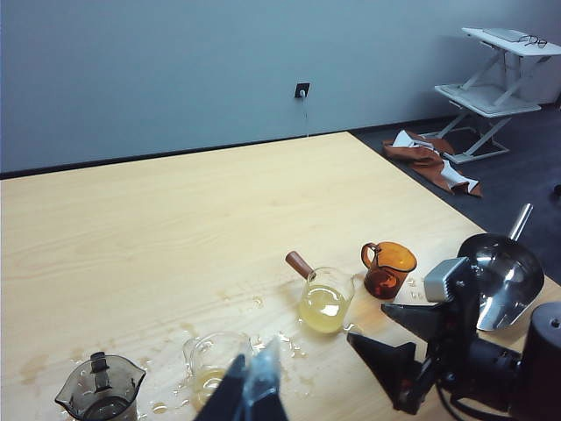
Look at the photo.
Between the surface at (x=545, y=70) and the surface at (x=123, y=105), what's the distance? ~3.700 metres
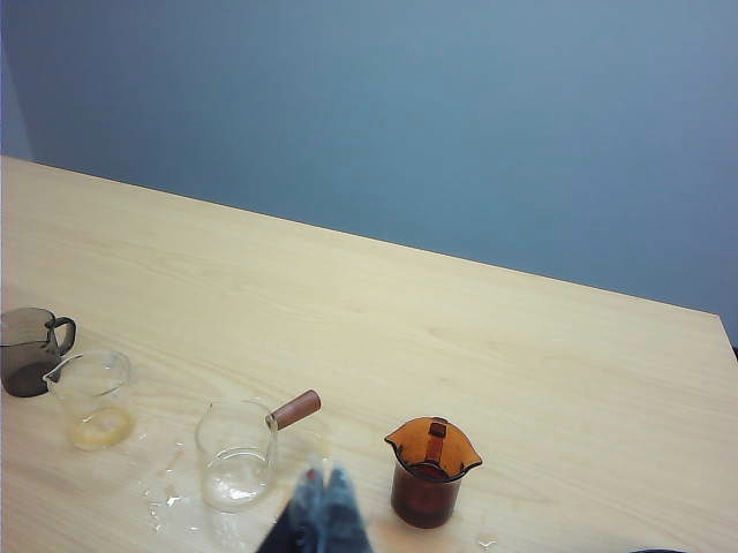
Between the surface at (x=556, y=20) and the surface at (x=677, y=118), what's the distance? ~0.248 metres
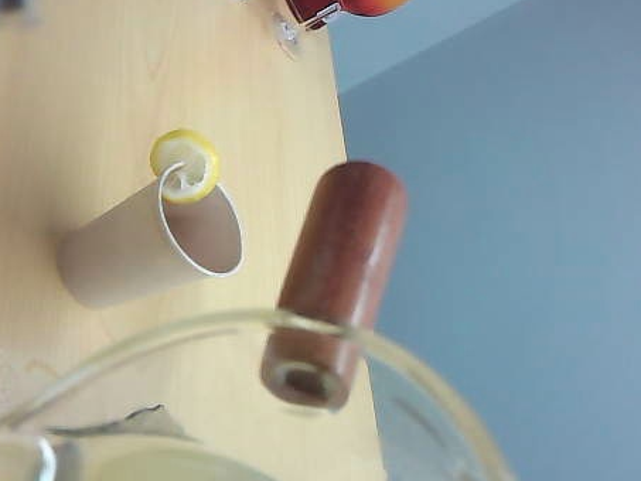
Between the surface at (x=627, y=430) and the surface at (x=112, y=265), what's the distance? ~1.537 metres
